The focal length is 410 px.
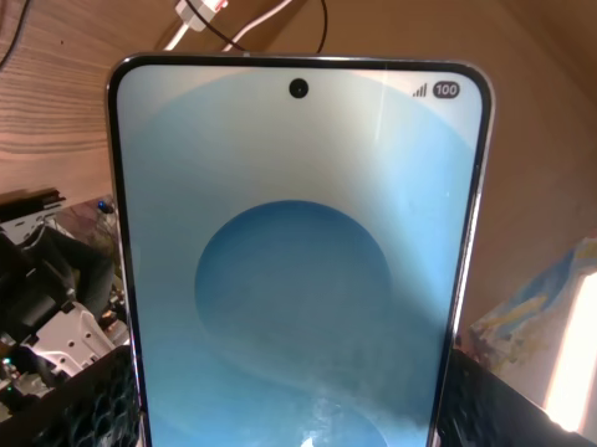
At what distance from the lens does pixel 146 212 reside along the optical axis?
0.076 m

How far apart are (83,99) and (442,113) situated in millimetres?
498

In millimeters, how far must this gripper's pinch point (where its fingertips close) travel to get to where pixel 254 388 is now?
10

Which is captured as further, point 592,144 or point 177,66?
point 592,144

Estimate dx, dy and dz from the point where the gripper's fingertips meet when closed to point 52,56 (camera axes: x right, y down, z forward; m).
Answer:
(-0.227, -0.191, 0.275)

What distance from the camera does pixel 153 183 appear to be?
0.244 feet

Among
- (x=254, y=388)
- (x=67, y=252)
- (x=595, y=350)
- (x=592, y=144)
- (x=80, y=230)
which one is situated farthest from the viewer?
(x=595, y=350)

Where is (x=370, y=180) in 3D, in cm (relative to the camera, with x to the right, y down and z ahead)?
(1.3, -0.8, 7.5)

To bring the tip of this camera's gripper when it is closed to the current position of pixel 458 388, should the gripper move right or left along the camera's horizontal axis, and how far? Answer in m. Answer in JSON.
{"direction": "right", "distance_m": 0.036}

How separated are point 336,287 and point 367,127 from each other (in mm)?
32

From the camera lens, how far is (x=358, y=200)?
0.249 ft

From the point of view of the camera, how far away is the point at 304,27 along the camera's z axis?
822 mm

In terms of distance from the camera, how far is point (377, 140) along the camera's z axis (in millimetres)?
72

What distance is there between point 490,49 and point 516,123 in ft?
0.526

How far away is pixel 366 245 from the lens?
79mm

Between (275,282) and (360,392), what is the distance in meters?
0.032

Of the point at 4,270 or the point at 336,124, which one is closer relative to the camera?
the point at 336,124

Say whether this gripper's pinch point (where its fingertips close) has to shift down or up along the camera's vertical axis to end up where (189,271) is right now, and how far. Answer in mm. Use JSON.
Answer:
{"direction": "up", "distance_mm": 25}

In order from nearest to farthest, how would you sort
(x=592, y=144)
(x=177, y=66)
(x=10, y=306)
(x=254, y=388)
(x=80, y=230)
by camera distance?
(x=177, y=66) → (x=254, y=388) → (x=10, y=306) → (x=592, y=144) → (x=80, y=230)

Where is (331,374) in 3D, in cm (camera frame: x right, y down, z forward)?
(0.7, 3.3, 8.8)

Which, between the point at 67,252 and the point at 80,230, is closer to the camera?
the point at 67,252

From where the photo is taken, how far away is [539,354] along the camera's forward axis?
264.0cm

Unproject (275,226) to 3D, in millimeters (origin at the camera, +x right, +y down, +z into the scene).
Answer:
(-4, 1, 78)

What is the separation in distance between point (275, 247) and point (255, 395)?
0.035 meters

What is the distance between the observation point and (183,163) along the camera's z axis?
2.89 inches

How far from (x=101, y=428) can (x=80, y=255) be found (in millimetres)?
1864

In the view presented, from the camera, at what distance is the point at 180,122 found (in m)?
0.071
